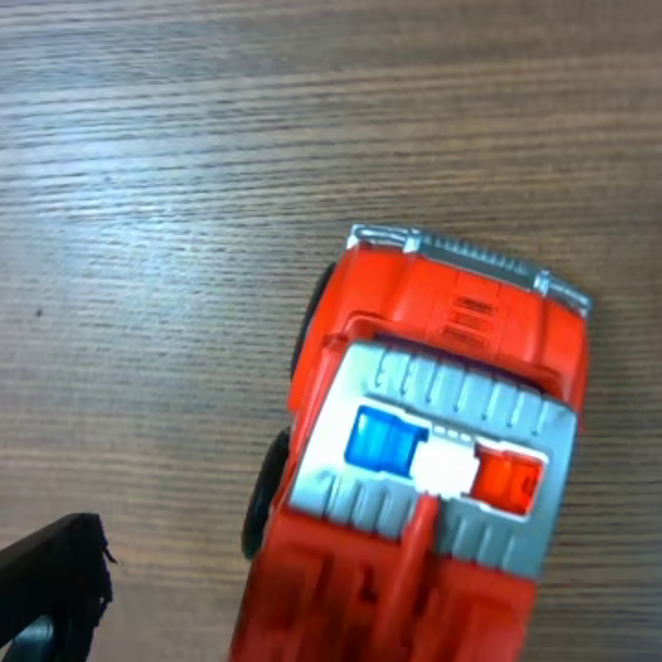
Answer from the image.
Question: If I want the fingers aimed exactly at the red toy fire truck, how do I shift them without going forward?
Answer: 0.2cm right / 0.6cm up

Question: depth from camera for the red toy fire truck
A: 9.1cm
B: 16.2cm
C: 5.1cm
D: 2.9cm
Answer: A

